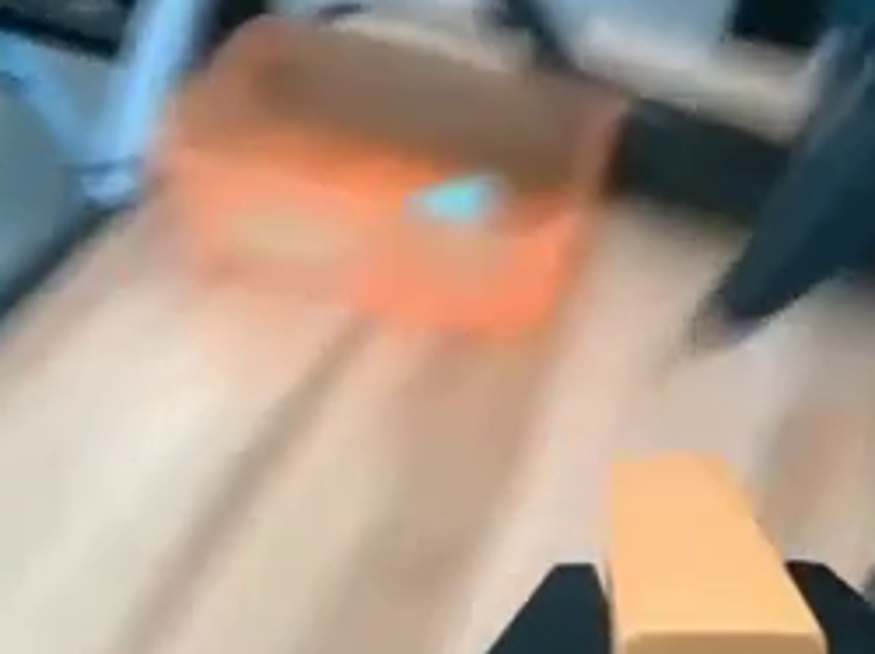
Pushing the orange tray near (383,169) to the orange rectangular block near (719,641) moves it, in depth from the camera, closer
The way the orange rectangular block near (719,641) must go, vertically in the frame, to land at the orange tray near (383,169) is up.
Moving the orange rectangular block near (719,641) over to the orange tray near (383,169) requires a horizontal shift in the frame to the left.
